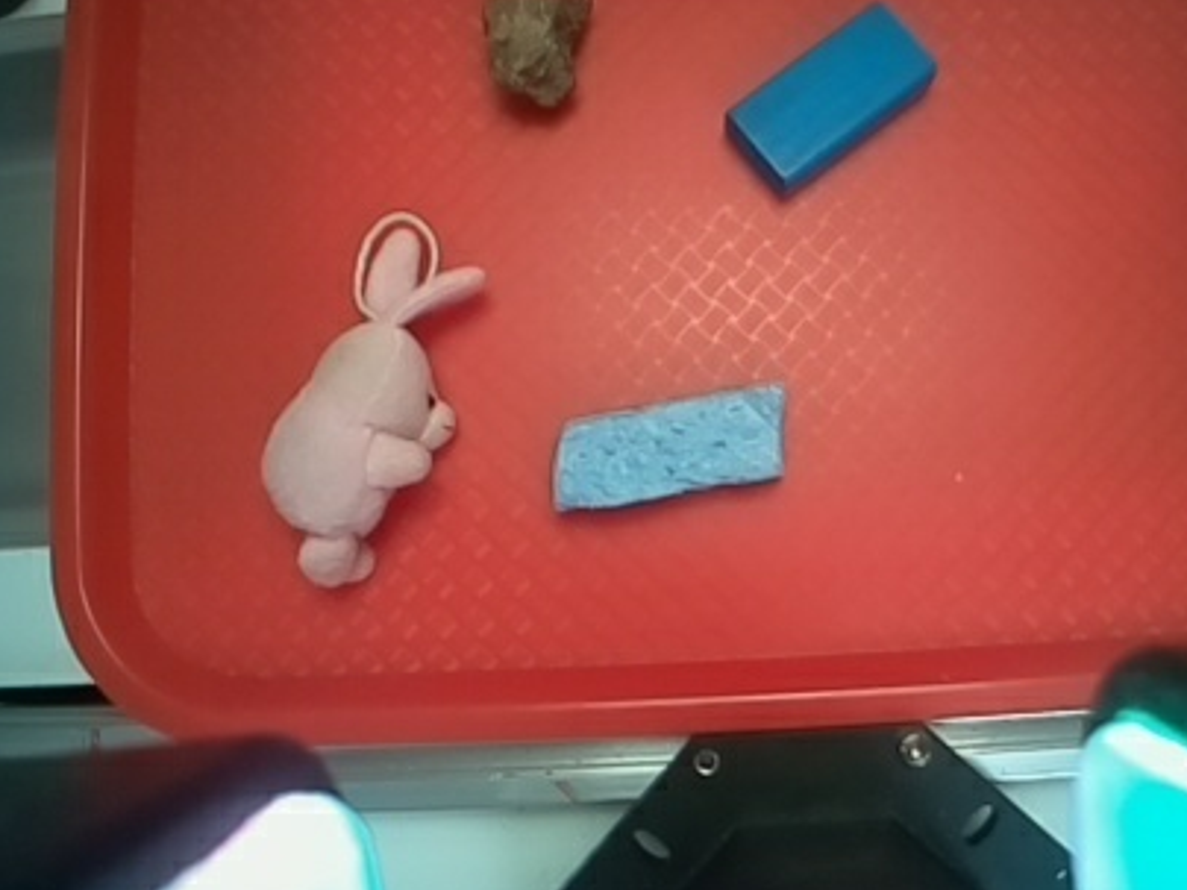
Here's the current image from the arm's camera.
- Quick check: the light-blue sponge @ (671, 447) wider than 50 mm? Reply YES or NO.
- NO
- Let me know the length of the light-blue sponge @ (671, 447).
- approximately 64 mm
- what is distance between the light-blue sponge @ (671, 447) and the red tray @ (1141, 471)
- approximately 143 mm
